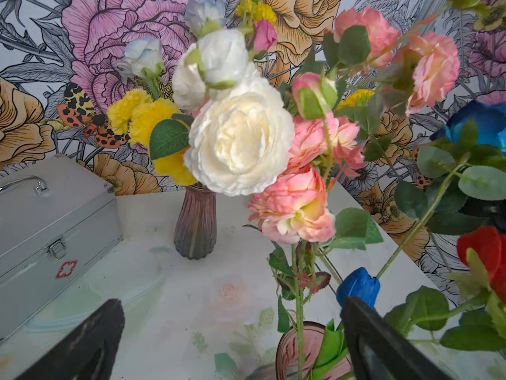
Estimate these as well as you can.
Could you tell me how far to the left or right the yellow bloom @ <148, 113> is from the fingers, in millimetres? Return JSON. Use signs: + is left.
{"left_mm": 108}
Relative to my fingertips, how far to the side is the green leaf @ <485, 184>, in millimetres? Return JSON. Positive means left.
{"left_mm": -238}
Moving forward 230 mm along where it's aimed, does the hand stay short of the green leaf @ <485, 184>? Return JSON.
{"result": false}
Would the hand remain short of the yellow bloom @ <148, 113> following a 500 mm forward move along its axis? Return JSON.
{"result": false}
